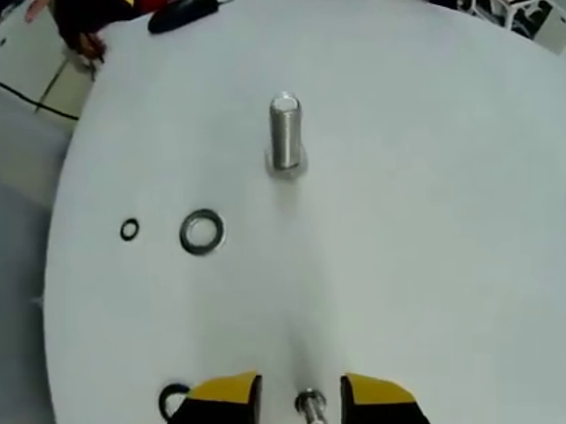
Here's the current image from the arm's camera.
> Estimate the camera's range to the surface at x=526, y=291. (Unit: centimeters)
Somewhere near 17.7cm.
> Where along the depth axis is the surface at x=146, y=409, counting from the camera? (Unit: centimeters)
I'd estimate 14.6cm.
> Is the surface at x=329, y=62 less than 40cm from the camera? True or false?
true
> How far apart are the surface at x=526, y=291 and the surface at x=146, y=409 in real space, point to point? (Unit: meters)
It comes to 0.321m.
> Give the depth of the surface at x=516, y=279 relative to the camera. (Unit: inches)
7.1in from the camera.
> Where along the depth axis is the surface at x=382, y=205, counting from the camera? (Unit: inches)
The depth is 8.2in.
